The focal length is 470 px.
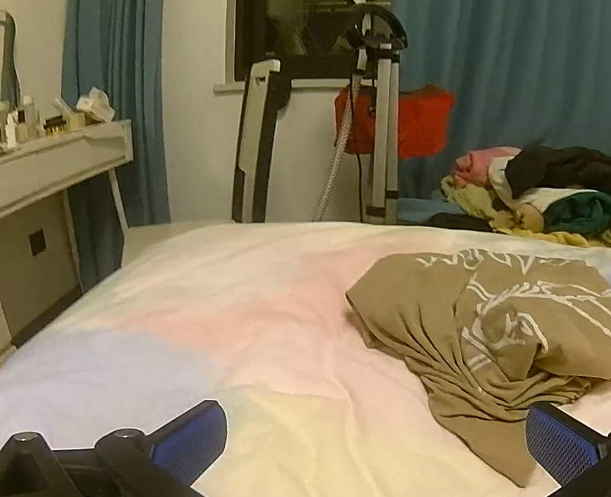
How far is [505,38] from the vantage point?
4.662 ft

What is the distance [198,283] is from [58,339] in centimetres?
18.7

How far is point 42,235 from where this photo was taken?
1.752 m

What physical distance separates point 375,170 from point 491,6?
82.3 cm

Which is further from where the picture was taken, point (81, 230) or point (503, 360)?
point (81, 230)

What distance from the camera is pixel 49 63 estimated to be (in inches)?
64.48

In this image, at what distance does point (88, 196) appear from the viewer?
187.0cm

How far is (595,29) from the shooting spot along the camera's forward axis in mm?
1296

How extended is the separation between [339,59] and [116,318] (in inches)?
58.28

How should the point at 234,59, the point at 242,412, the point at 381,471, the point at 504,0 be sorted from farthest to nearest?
the point at 234,59, the point at 504,0, the point at 242,412, the point at 381,471

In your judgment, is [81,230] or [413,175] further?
[81,230]

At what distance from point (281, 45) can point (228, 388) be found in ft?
5.573

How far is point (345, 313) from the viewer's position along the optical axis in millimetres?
501

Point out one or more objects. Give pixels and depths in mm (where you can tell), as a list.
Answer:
- pastel bedcover (186,334): 462 mm
- garment steamer stand (386,130)

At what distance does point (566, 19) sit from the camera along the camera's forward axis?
52.30 inches

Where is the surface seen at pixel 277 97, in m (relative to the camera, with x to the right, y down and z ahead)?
(-0.083, -0.405, 1.203)

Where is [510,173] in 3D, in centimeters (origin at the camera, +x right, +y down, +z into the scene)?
(57.9, -22.6, 122.4)

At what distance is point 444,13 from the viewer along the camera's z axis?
56.03 inches
